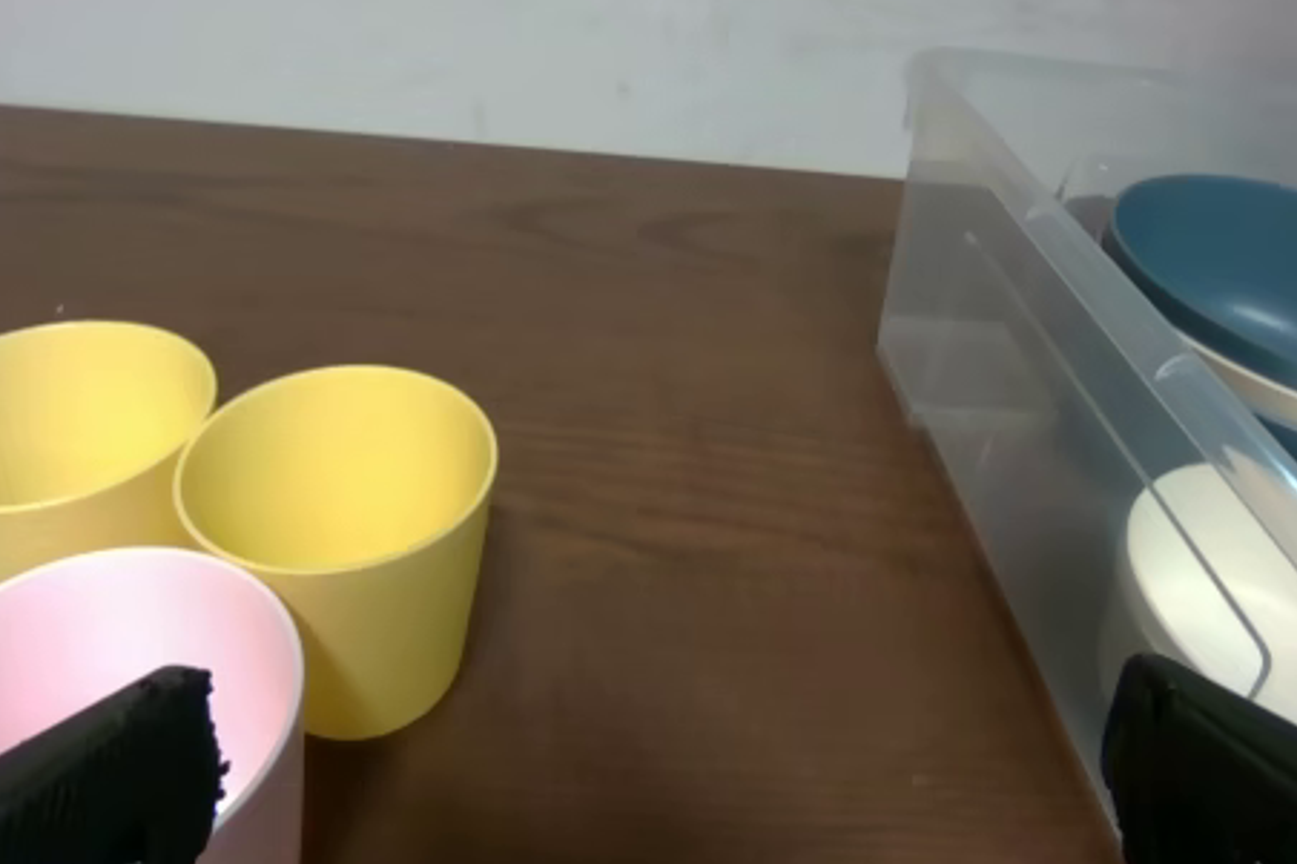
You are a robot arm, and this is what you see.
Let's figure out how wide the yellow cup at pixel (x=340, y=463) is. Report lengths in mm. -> 63 millimetres.
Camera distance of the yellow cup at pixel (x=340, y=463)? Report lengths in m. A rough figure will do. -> 0.27 metres.
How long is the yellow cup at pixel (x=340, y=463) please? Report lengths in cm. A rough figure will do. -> 9 centimetres.
